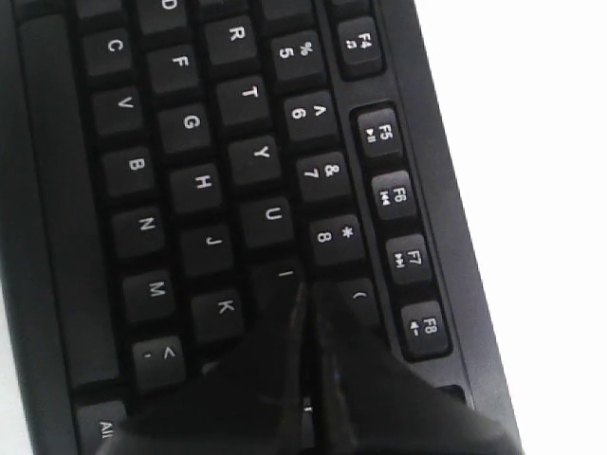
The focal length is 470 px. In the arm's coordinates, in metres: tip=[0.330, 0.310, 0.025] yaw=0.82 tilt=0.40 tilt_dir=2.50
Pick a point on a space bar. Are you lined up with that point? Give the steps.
Space bar: pixel (72, 229)
Where the gripper would land: (309, 328)
Gap right in the image ≈ -0.072 m
Gap up in the image ≈ 0.027 m
Image right, in the arm's axes = (cos(yaw), sin(yaw)) = (cos(0.82), sin(0.82)) = (0.682, 0.731)
Image up, in the arm's axes = (-sin(yaw), cos(yaw)) = (-0.731, 0.682)
Move = gap right × image right + gap up × image up = -0.072 × (0.682, 0.731) + 0.027 × (-0.731, 0.682) = (-0.069, -0.034) m
New position = tip + move = (0.330, 0.310) + (-0.069, -0.034) = (0.261, 0.276) m
Length of the move = √((-0.069)² + (-0.034)²) = 0.077 m
Lined up (within 0.02 m)? 0.077 ≥ 0.02, so no
